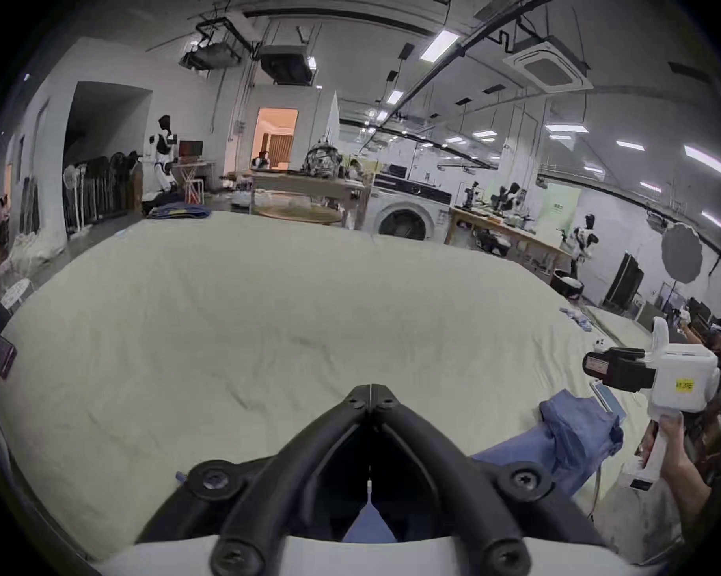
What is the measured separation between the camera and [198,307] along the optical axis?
1.085ft

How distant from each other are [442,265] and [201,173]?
5.750 m

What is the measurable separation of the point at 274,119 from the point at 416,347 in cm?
679.7

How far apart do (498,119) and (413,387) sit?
865.1 centimetres

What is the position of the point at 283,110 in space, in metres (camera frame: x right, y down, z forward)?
(-2.109, -4.747, 4.574)

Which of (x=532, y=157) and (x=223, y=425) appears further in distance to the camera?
(x=532, y=157)

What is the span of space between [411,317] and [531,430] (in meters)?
0.323

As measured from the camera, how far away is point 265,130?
4810 mm

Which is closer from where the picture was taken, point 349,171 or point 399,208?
point 399,208

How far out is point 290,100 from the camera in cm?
440.4

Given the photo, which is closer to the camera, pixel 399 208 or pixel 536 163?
pixel 399 208

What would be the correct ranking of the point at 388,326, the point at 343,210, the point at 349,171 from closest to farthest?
the point at 388,326, the point at 343,210, the point at 349,171

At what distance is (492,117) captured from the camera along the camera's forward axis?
17.175ft

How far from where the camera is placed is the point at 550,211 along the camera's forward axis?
12.545 feet

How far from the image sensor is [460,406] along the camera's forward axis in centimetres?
28.1

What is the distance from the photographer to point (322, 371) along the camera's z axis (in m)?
0.294

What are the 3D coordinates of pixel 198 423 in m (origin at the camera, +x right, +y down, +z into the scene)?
(-0.182, 0.151, 0.179)

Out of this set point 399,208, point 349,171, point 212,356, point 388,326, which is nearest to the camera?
point 212,356

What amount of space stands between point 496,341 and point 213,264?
0.685 metres

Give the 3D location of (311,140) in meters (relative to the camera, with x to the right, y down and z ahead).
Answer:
(-1.324, -3.925, 5.063)

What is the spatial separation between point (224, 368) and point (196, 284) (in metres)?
0.232

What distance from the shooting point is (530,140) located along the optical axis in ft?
14.532

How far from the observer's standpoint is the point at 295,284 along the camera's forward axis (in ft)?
1.564
